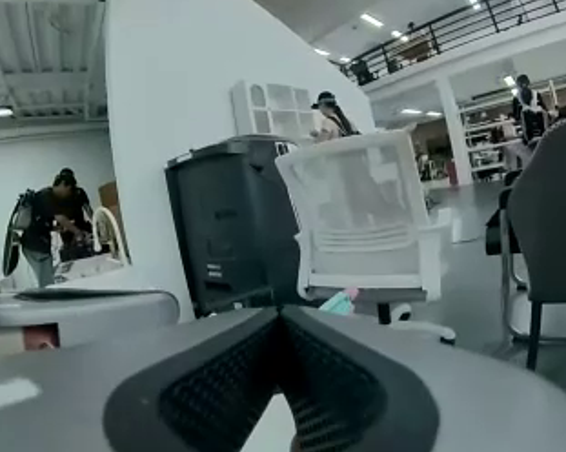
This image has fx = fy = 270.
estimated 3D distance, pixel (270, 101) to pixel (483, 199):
10 feet
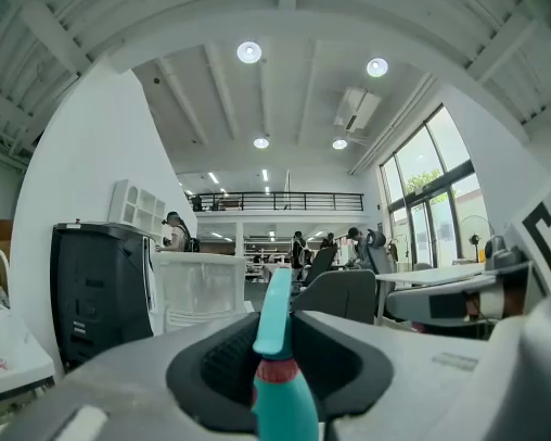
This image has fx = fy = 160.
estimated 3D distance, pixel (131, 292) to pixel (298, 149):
22 feet
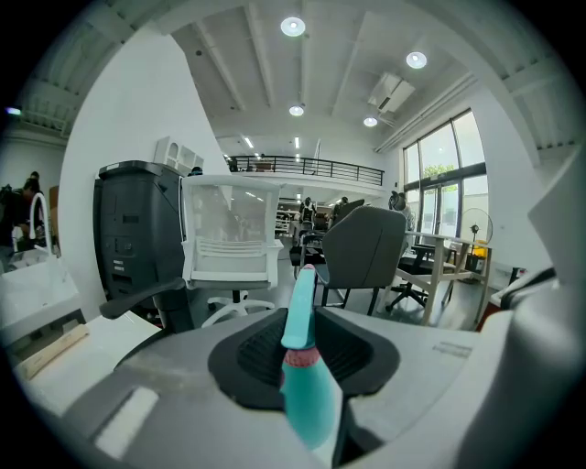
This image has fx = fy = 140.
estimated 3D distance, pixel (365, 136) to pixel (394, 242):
21 feet
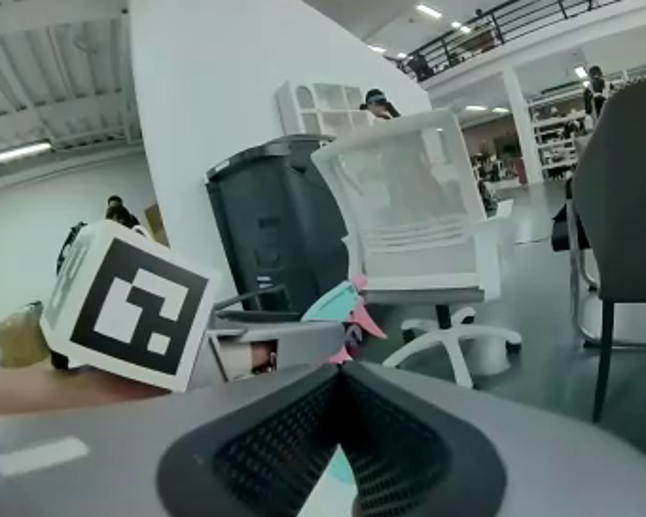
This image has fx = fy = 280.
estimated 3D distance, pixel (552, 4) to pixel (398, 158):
18 feet
